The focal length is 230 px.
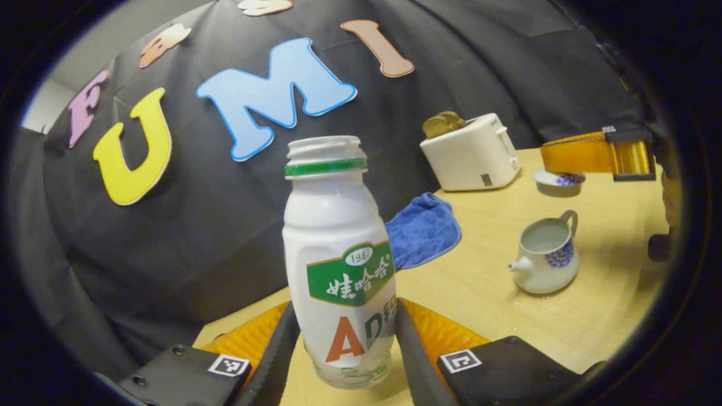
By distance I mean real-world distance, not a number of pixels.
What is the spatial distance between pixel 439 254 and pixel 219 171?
57.5 centimetres

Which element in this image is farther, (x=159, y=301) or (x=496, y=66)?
(x=496, y=66)

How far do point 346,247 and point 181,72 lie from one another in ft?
2.967

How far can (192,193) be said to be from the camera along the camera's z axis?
0.497 meters

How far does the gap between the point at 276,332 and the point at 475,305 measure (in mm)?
225

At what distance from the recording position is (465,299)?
0.769ft

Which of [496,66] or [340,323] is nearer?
[340,323]

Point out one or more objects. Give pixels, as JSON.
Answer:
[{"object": "white water bottle", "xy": [338, 257]}]

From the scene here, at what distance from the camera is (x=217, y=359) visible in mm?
54

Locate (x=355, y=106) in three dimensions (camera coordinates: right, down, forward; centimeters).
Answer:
(-1.1, -32.0, 60.6)

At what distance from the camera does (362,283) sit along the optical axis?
0.089 metres

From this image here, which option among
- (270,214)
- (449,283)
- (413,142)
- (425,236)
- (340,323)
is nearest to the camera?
(340,323)

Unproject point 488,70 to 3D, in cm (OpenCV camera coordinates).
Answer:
(58.1, -65.5, 70.2)

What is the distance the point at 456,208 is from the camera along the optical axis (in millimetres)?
491

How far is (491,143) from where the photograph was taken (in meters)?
0.415

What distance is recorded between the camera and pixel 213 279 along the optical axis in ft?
1.680

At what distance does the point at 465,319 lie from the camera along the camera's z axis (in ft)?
0.663
